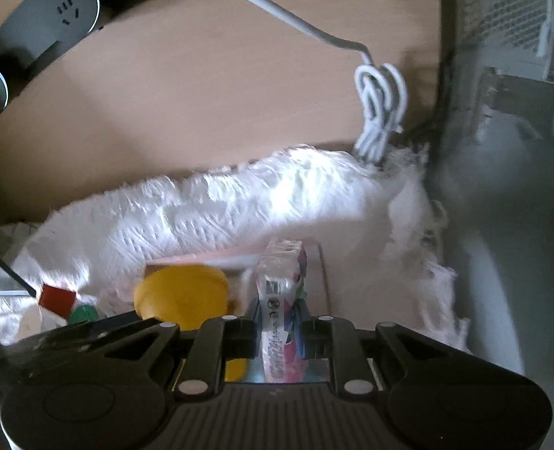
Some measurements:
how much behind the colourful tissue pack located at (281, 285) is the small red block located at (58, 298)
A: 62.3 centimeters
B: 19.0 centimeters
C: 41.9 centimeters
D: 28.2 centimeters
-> B
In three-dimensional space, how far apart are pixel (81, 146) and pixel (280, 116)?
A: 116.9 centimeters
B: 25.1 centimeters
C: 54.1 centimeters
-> B
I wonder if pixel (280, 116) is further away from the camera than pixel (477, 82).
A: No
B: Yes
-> B
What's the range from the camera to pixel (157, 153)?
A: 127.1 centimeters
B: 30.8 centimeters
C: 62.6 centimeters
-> B
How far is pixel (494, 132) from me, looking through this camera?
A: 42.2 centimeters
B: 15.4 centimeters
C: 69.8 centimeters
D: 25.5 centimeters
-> B
